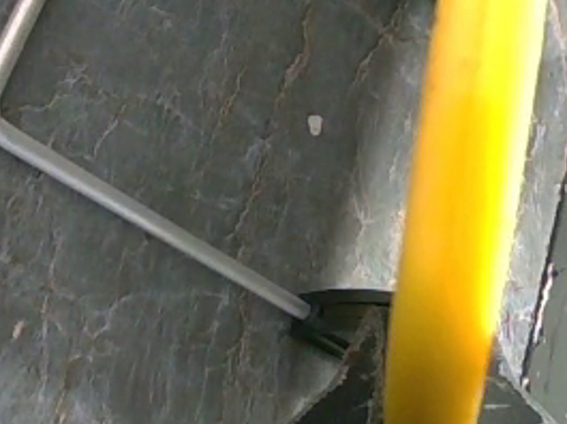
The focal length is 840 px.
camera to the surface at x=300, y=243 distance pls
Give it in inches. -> It's 9.9 inches away.
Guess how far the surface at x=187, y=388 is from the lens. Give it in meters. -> I'd say 0.214 meters.
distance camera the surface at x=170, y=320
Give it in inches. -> Its depth is about 8.4 inches.
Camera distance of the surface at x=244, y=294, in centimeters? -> Maybe 23.1 centimeters.
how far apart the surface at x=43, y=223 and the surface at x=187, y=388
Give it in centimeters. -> About 5.4 centimeters.
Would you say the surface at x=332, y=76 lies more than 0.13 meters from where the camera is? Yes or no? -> Yes
